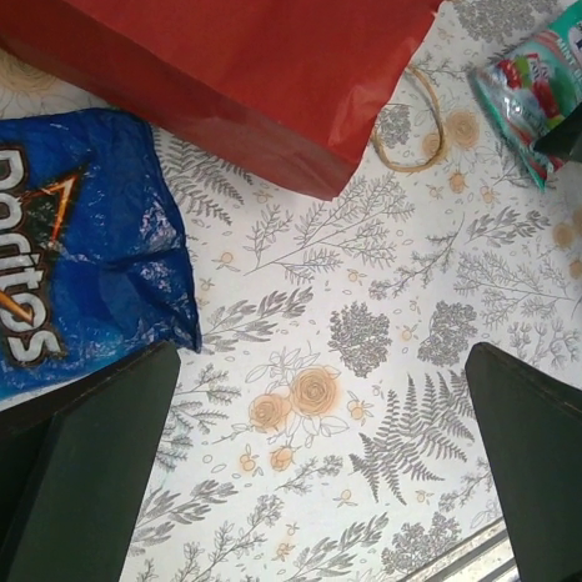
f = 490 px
The lateral shift required before the jaws line up with the chip bag at pixel (61, 272) is 17 centimetres left.
Measured along the approach axis, the fingertips are short of the chip bag at pixel (61, 272) by 12 centimetres.
